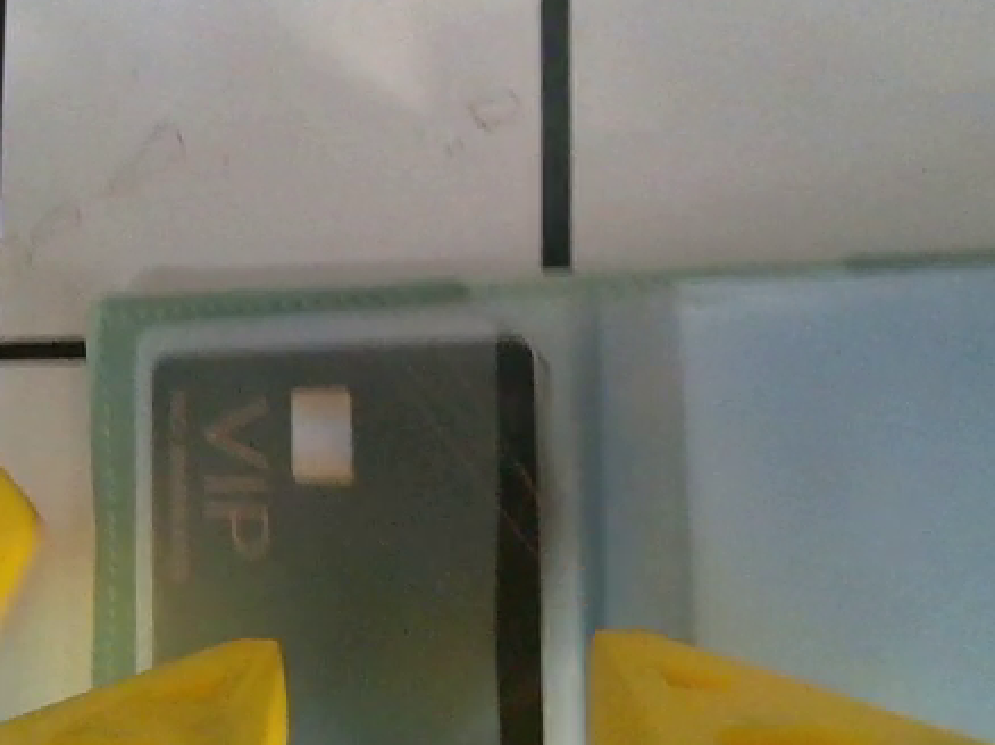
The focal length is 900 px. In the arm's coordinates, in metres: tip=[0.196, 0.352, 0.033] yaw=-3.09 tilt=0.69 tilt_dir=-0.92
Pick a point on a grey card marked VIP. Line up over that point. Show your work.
Grey card marked VIP: pixel (346, 530)
Where the gripper would land: (467, 666)
Error right in the image ≈ -0.014 m
Error up in the image ≈ 0.016 m
Image right, in the arm's axes = (cos(yaw), sin(yaw)) = (cos(-3.09), sin(-3.09)) = (-0.999, -0.052)
Image up, in the arm's axes = (-sin(yaw), cos(yaw)) = (0.052, -0.999)
Move = error right * image right + error up * image up = -0.014 * (-0.999, -0.052) + 0.016 * (0.052, -0.999) = (0.015, -0.015) m
Goal = tip + move = (0.196, 0.352) + (0.015, -0.015) = (0.211, 0.337) m
Distance to move = sqrt(0.015^2 + (-0.015)^2) = 0.021 m
Lined up already (within 0.02 m)? 0.021 >= 0.02, so no
